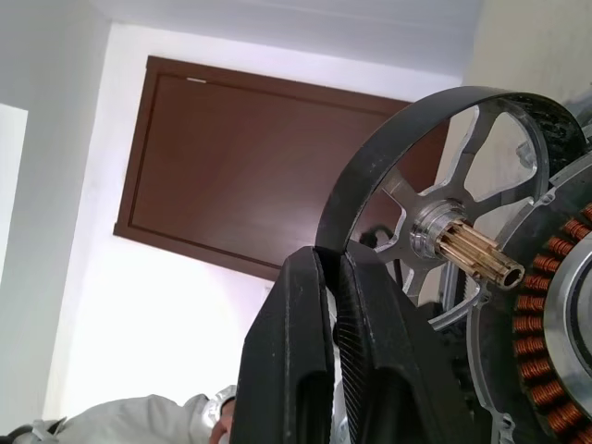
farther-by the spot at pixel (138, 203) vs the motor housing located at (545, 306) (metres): 1.21
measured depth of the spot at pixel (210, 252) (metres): 1.31
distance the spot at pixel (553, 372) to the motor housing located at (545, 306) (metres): 0.02
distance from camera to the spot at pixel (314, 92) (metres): 1.20
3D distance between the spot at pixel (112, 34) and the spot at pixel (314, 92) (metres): 0.76
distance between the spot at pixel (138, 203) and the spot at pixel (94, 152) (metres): 0.25
